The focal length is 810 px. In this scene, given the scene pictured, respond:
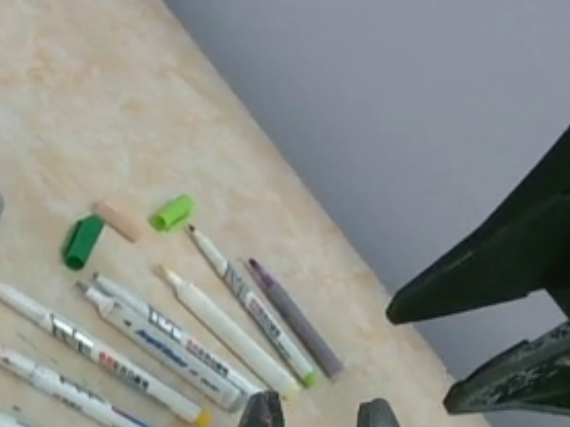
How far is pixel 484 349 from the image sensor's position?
68.9cm

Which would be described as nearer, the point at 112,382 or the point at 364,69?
the point at 112,382

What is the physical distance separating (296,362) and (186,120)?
239mm

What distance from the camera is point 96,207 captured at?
494 mm

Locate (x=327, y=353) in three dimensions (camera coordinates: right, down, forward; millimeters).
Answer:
(29, 96, 542)

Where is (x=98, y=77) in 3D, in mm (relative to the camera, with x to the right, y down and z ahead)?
(-136, -98, 611)

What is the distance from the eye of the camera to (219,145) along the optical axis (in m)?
0.670

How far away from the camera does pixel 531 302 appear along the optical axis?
684 millimetres

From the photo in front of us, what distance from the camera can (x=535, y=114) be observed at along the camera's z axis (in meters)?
0.687

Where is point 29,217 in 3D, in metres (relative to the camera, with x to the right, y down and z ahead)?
(-0.139, 0.003, 0.450)

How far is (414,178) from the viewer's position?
2.434 ft

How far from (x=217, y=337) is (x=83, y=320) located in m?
0.095

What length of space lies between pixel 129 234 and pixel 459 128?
0.345 m

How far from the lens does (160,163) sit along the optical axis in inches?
23.03

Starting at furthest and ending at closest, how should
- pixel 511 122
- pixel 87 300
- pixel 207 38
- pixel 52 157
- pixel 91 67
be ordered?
1. pixel 207 38
2. pixel 511 122
3. pixel 91 67
4. pixel 52 157
5. pixel 87 300

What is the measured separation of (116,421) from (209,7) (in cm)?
55.3

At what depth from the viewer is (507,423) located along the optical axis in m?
0.673

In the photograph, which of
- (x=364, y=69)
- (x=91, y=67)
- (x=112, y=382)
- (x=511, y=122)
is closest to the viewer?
(x=112, y=382)

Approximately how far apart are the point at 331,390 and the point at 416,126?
300 mm

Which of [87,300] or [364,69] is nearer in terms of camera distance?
[87,300]

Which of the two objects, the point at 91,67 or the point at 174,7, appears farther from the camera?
the point at 174,7

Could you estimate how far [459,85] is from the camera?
719 millimetres

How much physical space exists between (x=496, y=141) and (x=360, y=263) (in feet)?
0.520
